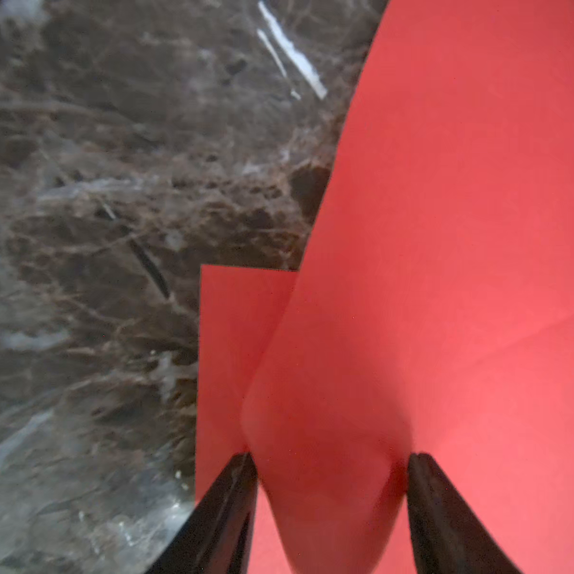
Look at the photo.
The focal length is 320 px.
- Figure out whether the red sheet at [498, 327] lies left or right of the hand.
- Right
